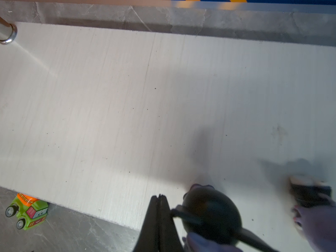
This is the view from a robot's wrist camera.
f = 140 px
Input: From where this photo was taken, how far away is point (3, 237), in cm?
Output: 20.3
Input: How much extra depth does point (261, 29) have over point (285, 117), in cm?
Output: 8.6
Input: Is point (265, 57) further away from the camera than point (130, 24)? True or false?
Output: False.
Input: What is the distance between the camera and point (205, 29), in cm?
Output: 23.4
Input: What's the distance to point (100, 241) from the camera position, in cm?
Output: 19.5
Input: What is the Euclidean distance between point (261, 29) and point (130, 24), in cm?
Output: 21.6
